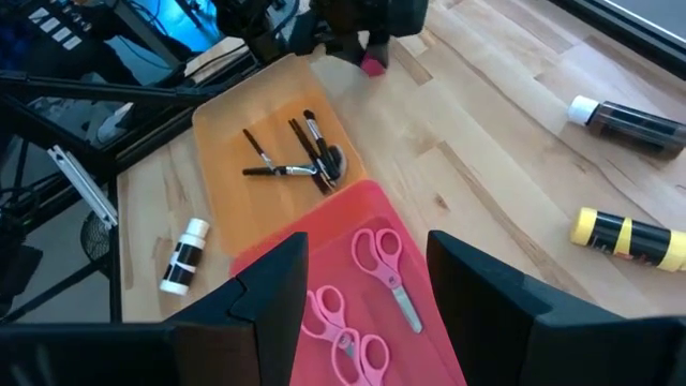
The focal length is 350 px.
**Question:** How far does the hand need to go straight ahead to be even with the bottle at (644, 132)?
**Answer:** 0.228 m

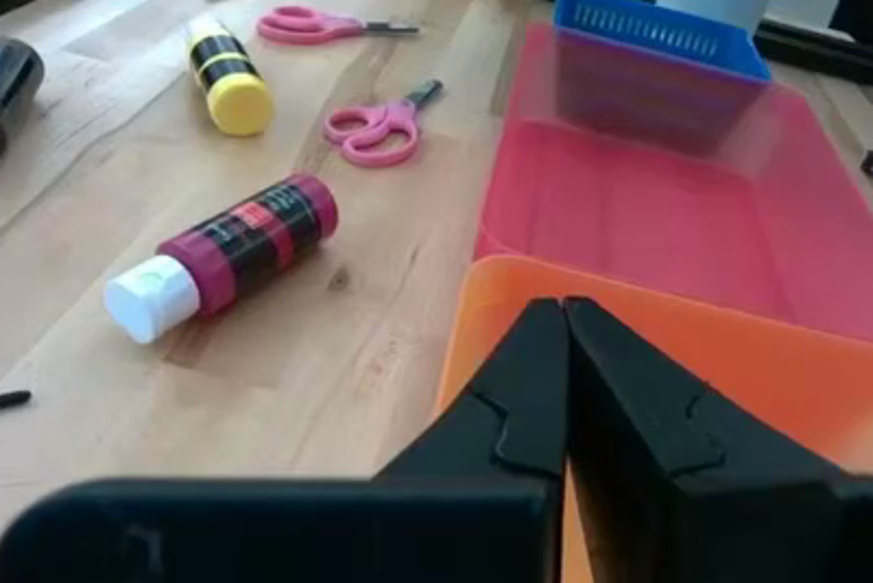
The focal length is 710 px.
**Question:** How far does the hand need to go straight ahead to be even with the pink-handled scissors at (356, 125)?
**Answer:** 0.327 m

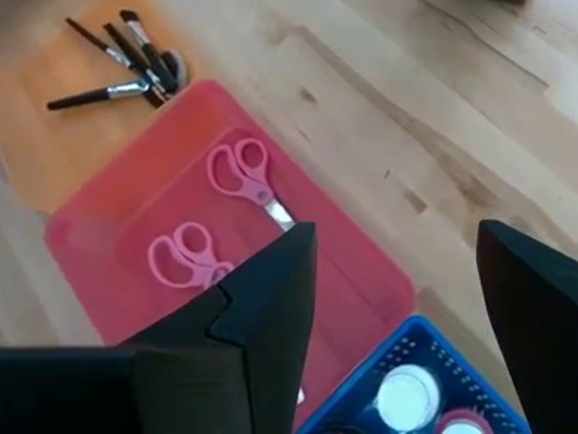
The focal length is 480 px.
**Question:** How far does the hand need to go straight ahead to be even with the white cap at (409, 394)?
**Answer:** 0.092 m

